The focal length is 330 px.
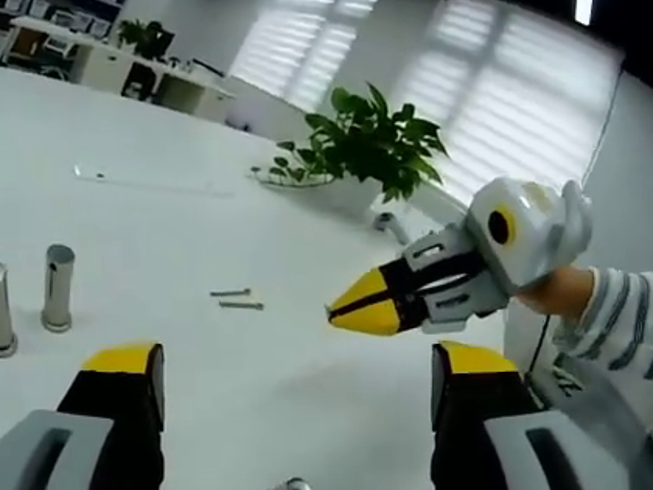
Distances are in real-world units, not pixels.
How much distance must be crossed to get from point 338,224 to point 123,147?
50.7cm

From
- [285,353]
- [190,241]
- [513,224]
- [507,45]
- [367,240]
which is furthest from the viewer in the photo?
[507,45]

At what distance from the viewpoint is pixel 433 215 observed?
240.6cm

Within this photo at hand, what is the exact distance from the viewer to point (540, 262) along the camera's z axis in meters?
0.18

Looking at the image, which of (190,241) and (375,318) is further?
(190,241)

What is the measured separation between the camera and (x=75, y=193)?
0.31 metres

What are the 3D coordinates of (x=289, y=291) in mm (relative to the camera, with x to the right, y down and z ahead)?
(-45, 59, 412)

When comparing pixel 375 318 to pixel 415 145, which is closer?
pixel 375 318

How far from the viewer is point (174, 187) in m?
0.48

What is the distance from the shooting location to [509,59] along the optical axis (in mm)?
2059

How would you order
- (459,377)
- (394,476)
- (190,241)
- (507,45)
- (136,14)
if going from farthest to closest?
(136,14)
(507,45)
(190,241)
(394,476)
(459,377)

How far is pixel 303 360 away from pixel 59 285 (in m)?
0.23

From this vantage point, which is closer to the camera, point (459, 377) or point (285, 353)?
point (459, 377)

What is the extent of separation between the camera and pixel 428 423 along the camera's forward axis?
30.8 centimetres

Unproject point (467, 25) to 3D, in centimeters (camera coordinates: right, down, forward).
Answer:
(129.2, -183.8, 221.2)

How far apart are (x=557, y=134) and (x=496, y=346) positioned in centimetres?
212.8

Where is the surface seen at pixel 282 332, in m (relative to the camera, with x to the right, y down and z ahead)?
(-0.044, 0.091, 0.334)

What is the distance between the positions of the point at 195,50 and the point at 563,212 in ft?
18.01

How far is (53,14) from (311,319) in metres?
4.89

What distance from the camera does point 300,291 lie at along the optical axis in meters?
0.43

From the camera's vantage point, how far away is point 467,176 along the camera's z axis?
231.7cm

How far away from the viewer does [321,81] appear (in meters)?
3.01

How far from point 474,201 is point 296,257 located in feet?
1.06
